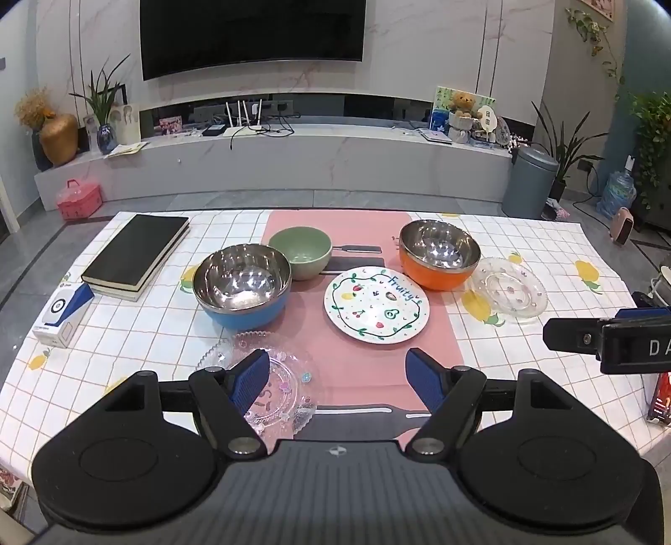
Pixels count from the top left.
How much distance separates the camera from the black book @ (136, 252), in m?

About 0.483 m from the camera.

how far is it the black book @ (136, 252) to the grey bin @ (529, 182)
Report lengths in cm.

It's about 173.3 cm.

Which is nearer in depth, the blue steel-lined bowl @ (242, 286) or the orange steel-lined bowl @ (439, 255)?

The blue steel-lined bowl is nearer the lens.

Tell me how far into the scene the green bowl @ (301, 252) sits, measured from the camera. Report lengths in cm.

About 50.8 cm.

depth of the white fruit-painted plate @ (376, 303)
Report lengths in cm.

That's 44.7 cm.

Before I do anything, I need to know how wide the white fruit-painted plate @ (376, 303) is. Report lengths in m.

0.152 m, roughly.

